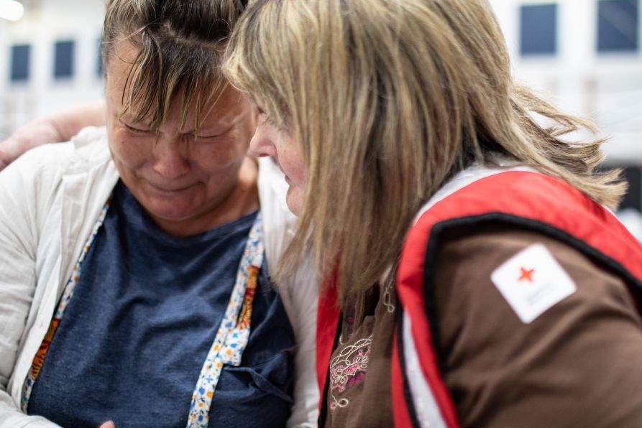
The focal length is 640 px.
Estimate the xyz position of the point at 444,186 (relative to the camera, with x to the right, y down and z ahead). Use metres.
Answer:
(0.17, -0.04, 0.90)

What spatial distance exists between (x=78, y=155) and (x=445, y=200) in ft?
3.16

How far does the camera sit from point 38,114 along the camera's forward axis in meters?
11.5

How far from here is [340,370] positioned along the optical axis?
3.51 feet

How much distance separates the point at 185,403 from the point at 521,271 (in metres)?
0.82

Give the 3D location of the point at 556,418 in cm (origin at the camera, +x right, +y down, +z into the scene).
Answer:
(25, 22, 68)

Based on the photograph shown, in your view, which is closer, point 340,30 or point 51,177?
point 340,30

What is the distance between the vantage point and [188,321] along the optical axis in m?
1.36

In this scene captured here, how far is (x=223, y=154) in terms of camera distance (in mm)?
1372

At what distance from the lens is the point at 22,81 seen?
11.8 metres

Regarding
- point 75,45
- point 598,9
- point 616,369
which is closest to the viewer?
point 616,369

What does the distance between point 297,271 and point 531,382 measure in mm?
794

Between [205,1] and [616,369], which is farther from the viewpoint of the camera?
[205,1]

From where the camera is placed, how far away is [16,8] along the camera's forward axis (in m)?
11.9

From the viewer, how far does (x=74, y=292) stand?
1363mm

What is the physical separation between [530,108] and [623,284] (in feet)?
1.50

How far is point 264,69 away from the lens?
101 centimetres

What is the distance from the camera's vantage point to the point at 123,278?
1398 millimetres

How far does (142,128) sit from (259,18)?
0.40 m

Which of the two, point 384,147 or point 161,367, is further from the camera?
point 161,367

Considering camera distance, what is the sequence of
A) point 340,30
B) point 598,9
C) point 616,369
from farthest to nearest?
1. point 598,9
2. point 340,30
3. point 616,369

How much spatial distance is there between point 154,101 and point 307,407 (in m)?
0.71

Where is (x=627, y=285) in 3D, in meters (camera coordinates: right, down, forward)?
(0.37, 0.09, 0.75)
